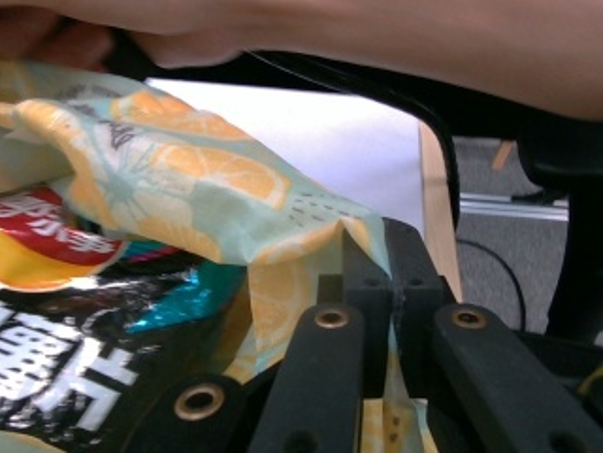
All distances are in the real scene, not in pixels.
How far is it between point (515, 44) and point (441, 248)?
5.41 inches

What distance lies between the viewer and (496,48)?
7.26 inches

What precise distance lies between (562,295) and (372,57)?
358 millimetres

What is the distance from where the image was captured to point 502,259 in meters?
1.10

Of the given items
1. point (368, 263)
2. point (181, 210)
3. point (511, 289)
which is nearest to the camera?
point (368, 263)

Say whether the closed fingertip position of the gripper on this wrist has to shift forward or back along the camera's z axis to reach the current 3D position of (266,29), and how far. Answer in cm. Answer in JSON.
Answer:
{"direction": "forward", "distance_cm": 6.4}

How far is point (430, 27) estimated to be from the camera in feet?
0.59

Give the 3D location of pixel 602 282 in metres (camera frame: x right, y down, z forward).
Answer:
(0.294, 0.054, 0.373)

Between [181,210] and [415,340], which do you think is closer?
[415,340]

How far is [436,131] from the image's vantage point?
342mm

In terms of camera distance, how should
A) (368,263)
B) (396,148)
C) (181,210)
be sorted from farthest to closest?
(396,148), (181,210), (368,263)

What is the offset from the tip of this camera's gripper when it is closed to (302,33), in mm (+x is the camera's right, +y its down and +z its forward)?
(-19, -95, 72)

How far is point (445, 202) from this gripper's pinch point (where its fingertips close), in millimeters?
218

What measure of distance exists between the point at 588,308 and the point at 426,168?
0.811 ft

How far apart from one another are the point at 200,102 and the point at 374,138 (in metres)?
0.16

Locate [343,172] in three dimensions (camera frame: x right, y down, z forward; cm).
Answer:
(3.4, -4.2, 31.9)

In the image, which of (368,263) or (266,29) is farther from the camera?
(266,29)

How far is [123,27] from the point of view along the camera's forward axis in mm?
153

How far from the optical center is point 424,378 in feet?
0.26

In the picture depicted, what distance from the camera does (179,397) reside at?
5.8 cm

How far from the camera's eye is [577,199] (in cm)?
32.3

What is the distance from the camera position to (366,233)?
0.10m

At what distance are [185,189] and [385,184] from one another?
8.76 inches

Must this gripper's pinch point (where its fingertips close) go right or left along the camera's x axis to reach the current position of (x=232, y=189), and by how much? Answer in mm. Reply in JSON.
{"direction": "left", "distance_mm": 37}

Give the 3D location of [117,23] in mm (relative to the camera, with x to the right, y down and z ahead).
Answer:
(-65, -72, 150)

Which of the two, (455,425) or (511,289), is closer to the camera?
(455,425)
